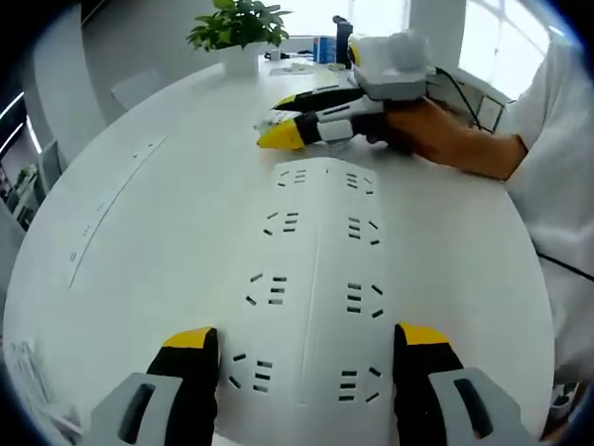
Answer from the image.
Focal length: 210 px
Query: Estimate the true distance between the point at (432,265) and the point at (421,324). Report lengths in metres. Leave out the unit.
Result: 0.051
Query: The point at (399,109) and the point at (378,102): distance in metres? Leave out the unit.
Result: 0.027
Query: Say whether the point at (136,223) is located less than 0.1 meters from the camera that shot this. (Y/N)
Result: N.
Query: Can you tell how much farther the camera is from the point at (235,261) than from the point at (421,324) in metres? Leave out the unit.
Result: 0.038
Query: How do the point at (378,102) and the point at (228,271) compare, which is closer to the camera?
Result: point at (228,271)
